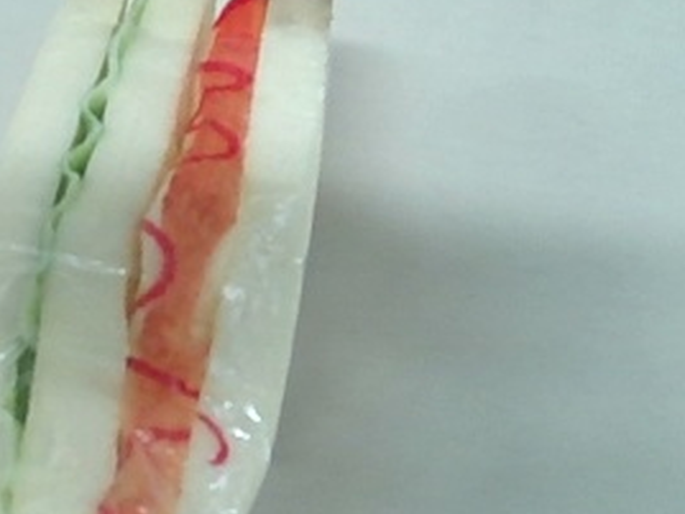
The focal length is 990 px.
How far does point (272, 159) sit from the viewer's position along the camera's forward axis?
0.142 meters

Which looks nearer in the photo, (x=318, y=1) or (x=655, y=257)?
(x=318, y=1)

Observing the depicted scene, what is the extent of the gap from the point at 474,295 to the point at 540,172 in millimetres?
32

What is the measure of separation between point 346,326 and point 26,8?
0.340 ft

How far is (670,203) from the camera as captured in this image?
9.59 inches

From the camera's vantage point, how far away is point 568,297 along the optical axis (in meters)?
0.246

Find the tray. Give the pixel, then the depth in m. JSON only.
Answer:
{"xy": [619, 152], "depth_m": 0.239}

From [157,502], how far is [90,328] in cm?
2.4

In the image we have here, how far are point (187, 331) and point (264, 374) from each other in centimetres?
1.1

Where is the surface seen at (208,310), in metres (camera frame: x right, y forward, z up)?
(-0.018, 0.130, -0.007)

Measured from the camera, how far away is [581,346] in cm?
24.9

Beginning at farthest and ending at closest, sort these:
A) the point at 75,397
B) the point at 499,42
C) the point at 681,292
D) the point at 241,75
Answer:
the point at 681,292, the point at 499,42, the point at 241,75, the point at 75,397

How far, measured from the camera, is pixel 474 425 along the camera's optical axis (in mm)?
250

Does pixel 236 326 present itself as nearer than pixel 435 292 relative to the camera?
Yes

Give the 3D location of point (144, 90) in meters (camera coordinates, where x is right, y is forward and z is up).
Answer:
(-0.030, 0.149, 0.025)

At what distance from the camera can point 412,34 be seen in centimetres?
22.5

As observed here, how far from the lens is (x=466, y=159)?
234 mm

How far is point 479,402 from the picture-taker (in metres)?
0.249
